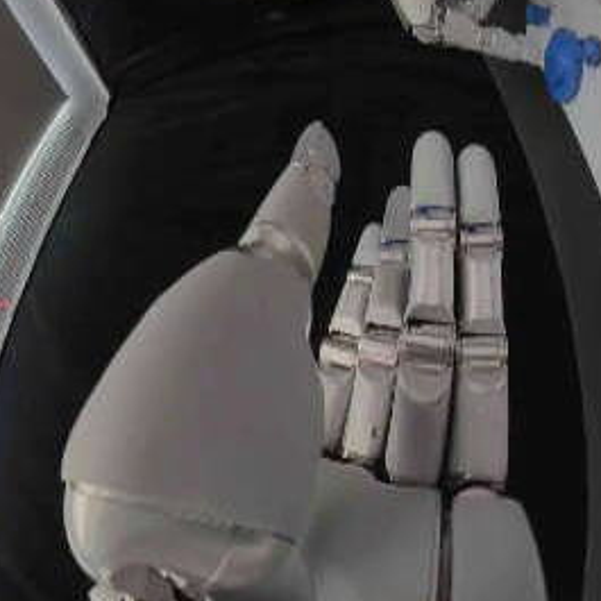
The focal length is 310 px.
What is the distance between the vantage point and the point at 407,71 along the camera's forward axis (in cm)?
96.9

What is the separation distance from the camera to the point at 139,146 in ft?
3.83

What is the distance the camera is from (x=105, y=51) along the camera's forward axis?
47.21 inches

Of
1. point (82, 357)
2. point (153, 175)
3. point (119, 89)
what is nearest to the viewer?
point (82, 357)

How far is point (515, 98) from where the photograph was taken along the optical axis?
0.35 metres

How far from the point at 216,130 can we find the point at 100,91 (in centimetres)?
77.1

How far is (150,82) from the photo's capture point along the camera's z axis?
4.575 feet

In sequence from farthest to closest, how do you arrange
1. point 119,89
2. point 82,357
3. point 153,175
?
1. point 119,89
2. point 153,175
3. point 82,357

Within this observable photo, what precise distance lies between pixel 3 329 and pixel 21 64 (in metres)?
0.90

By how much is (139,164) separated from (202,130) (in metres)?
0.30

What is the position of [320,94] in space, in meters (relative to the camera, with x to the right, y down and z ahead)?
(0.082, -0.602, 1.017)

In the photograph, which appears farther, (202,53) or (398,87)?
(202,53)

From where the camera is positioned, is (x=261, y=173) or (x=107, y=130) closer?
(x=261, y=173)

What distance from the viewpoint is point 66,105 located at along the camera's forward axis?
1.05m

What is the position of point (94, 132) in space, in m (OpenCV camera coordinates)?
(-1.037, -0.673, 1.229)

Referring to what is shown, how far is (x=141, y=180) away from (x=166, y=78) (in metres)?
0.67

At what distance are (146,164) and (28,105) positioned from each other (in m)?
0.62

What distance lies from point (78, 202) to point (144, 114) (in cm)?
47.9

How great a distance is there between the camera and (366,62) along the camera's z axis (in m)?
1.03

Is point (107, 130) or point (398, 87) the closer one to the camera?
point (398, 87)

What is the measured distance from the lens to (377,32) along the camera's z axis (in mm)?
1104

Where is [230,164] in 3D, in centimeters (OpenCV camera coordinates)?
(-23.7, -37.2, 98.1)

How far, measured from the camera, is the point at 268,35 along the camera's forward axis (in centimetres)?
123.1
